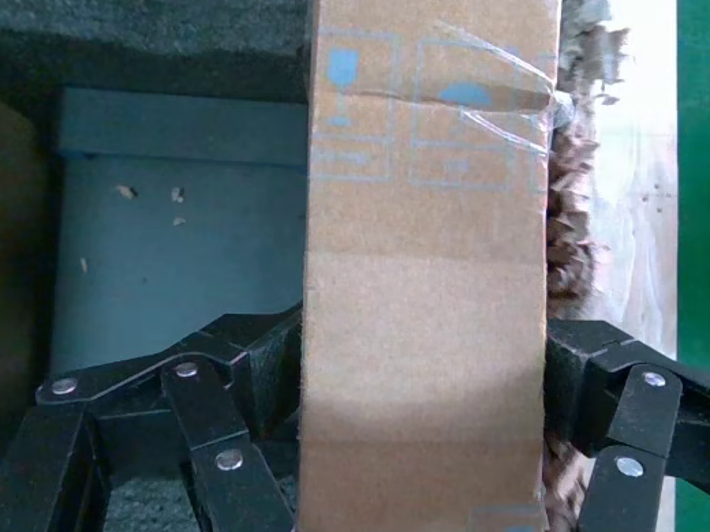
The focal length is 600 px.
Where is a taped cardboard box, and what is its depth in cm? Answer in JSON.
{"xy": [437, 7], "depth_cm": 12.5}
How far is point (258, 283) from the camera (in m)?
0.37
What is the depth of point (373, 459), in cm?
12.4
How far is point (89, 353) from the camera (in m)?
0.37
